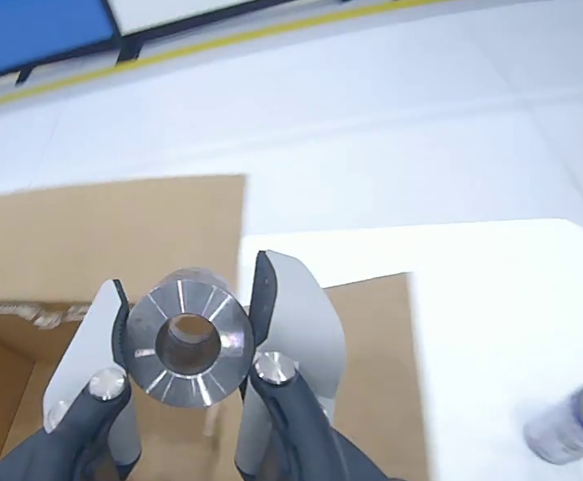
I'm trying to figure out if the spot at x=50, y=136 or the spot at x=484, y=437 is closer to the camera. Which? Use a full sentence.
For the spot at x=50, y=136 versus the spot at x=484, y=437, closer to the camera is the spot at x=484, y=437.

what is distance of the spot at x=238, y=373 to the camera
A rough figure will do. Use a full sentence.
The distance from the camera to the spot at x=238, y=373 is 10cm.

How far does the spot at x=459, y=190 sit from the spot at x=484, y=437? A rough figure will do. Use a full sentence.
The 3D distance between the spot at x=484, y=437 and the spot at x=459, y=190 comes to 110cm.

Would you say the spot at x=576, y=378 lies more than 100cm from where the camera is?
no

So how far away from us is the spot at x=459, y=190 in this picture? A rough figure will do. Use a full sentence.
The spot at x=459, y=190 sits 136cm from the camera.

